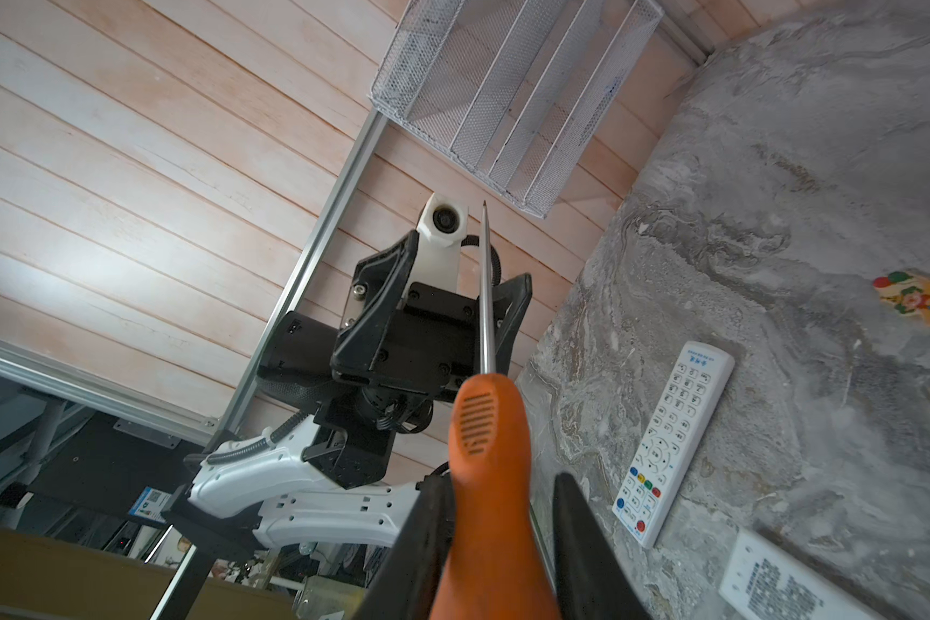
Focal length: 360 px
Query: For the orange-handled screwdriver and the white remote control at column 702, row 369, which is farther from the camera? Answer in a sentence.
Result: I'd go with the white remote control.
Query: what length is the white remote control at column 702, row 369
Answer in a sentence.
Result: My estimate is 18.0 centimetres.
